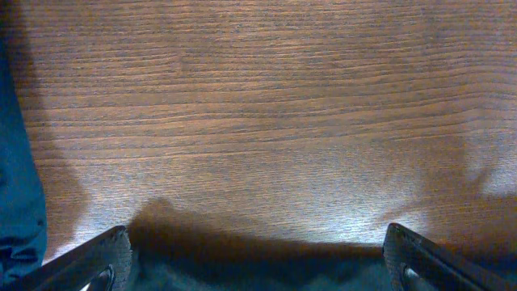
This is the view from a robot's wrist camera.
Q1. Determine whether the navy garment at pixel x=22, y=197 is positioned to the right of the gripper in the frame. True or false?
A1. false

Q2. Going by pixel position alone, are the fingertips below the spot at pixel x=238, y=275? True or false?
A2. false

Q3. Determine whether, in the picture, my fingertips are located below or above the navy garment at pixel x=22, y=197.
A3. below

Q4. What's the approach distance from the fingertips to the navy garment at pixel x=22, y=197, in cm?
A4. approx. 4.7 cm

